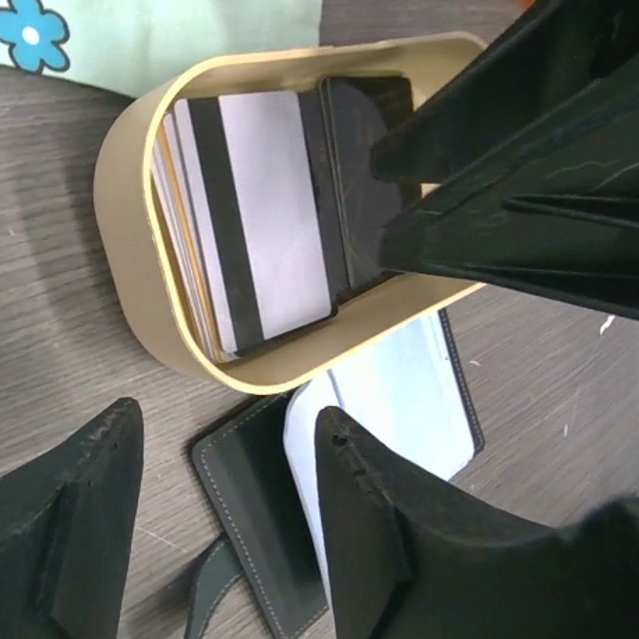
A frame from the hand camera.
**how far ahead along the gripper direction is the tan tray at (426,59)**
Around 16.6 centimeters forward.

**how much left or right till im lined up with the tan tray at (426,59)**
It comes to 8.1 centimeters right.

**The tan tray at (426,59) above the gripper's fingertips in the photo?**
Yes.

